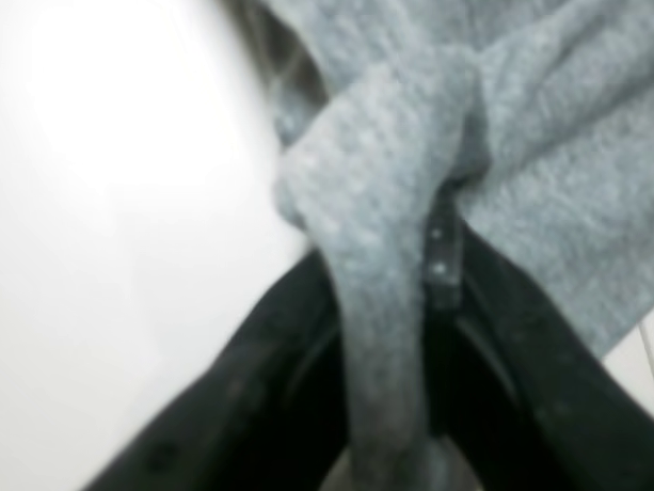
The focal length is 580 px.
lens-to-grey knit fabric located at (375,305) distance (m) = 0.086
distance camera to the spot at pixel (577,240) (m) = 0.135
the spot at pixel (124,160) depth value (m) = 0.141
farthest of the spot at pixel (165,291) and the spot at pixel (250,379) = spot at pixel (165,291)
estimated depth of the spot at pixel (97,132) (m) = 0.141
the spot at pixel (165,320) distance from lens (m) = 0.143
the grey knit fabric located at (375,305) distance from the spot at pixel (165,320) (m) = 0.072
